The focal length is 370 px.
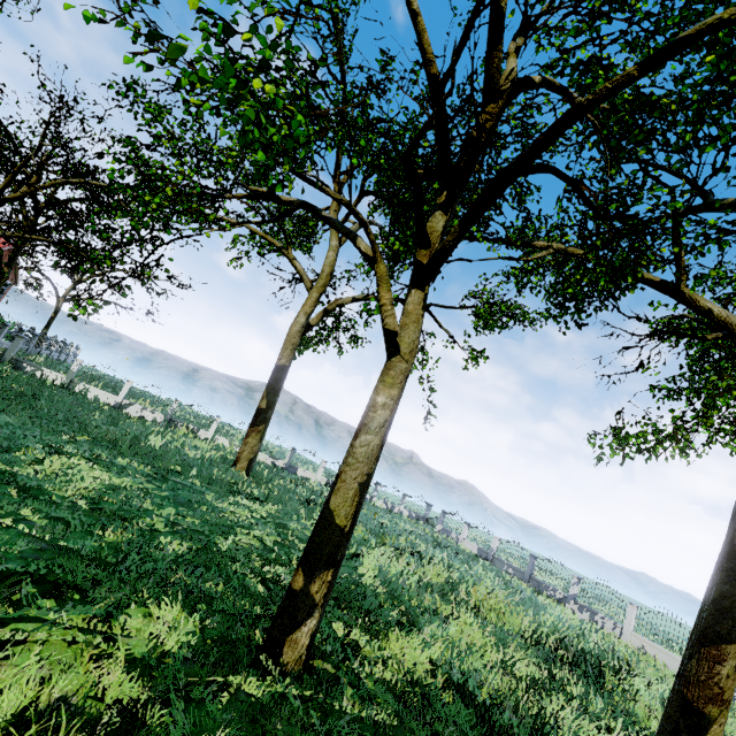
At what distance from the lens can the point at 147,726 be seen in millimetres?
4016

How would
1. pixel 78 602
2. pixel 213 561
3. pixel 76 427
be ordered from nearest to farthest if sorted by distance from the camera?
pixel 78 602 < pixel 213 561 < pixel 76 427

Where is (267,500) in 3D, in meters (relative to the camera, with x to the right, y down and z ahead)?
(-4.75, 6.27, 17.38)

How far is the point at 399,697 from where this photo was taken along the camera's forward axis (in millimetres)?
6402

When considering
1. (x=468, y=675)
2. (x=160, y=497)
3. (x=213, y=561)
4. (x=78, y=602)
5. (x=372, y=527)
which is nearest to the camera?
(x=78, y=602)

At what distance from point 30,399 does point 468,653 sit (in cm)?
1984

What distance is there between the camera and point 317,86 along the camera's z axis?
6.25 meters

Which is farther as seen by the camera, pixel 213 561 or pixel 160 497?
pixel 160 497

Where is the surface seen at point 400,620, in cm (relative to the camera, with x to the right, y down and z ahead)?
(89, 689, 1004)

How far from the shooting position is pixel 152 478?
13273 mm

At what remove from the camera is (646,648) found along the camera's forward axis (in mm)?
19047

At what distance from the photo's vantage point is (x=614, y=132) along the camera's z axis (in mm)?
13758

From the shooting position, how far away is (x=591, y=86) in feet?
29.3

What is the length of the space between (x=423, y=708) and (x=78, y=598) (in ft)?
19.0

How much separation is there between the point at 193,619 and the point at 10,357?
84.9 feet

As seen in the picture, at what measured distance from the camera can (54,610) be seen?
4938mm

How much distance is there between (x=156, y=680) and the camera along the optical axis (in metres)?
4.55

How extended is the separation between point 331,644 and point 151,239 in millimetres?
25238

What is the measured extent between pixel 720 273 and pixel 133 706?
29.5 m

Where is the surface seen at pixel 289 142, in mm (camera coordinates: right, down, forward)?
(-969, -2780, 4527)

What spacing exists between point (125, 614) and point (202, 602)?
1.27m

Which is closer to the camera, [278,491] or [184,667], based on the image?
[184,667]

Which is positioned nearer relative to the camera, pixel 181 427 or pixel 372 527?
pixel 372 527
